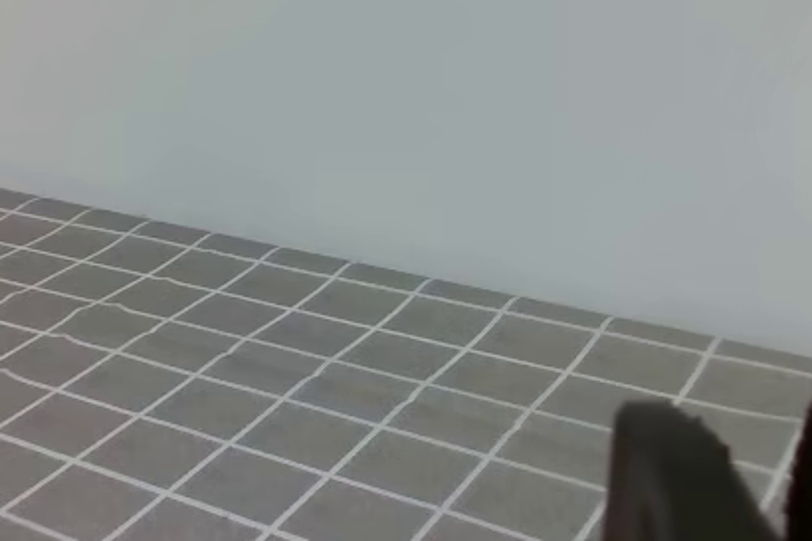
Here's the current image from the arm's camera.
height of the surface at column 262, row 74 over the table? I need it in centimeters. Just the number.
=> 9.7
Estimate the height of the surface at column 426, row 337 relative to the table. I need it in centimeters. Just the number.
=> 0.0
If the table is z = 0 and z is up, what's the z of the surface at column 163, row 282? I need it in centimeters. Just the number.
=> 0.0
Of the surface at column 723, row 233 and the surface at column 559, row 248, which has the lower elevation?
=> surface at column 559, row 248
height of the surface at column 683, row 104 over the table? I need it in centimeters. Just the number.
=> 10.4
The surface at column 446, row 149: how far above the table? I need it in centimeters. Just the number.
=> 7.0
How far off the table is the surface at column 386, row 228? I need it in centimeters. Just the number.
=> 2.2
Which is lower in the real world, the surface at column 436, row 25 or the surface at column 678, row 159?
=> surface at column 678, row 159
